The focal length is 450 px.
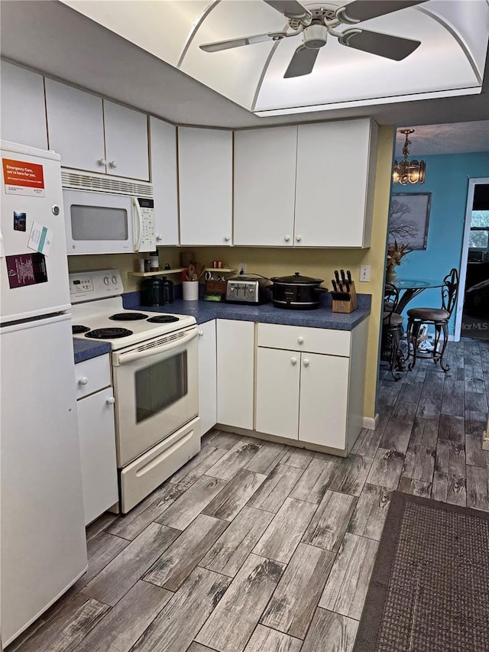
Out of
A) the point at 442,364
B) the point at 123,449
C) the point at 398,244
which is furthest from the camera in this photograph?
the point at 398,244

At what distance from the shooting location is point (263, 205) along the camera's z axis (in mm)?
3182

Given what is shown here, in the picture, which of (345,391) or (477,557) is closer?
(477,557)

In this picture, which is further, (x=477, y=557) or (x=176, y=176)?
(x=176, y=176)

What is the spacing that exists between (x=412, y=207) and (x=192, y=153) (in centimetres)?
416

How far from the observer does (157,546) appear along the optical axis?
2113 mm

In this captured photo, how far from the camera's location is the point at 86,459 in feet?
6.75

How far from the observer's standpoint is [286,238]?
3.13m

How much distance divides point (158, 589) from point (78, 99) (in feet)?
7.56

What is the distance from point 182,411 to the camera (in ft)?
8.91

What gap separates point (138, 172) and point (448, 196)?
4838 millimetres

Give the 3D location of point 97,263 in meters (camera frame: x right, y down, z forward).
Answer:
(-0.94, -0.40, 2.87)

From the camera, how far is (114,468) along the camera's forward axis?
7.30ft

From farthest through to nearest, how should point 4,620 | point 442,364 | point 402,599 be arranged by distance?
1. point 442,364
2. point 402,599
3. point 4,620

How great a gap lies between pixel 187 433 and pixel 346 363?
3.53 feet

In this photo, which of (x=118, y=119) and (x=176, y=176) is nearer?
(x=118, y=119)

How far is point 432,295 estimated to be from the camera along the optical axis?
20.9 feet

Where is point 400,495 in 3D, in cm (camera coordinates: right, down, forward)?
(88, 96, 254)

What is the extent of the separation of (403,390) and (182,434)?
2.41 metres

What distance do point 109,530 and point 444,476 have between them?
196cm

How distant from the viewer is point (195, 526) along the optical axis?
2.26 m

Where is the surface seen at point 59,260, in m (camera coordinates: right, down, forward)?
(-0.66, -0.23, 1.60)

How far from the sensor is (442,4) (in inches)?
79.8
